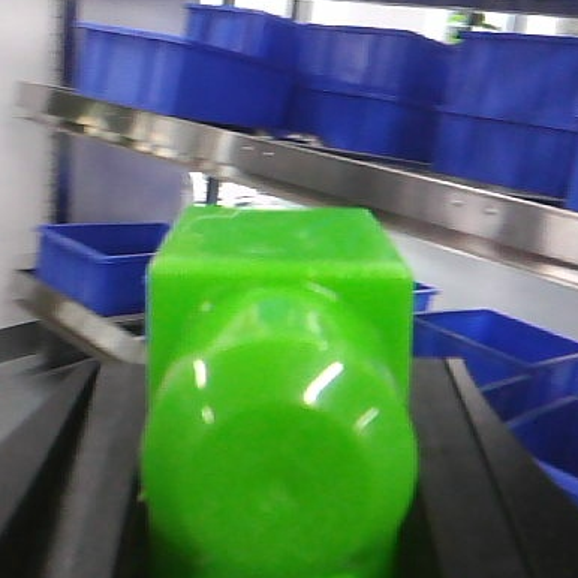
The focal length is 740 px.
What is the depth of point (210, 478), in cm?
8.4
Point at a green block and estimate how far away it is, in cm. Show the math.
Position in the image: (279, 369)
Endpoints: (147, 398), (408, 398)
Apparent span = 408 - 147 = 261 px
Real span ≈ 3.1 cm
Depth = focal length · real span / apparent span = 740 · 3.1 / 261 = 8.8 cm
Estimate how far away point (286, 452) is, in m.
0.082
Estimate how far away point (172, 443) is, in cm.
8.4
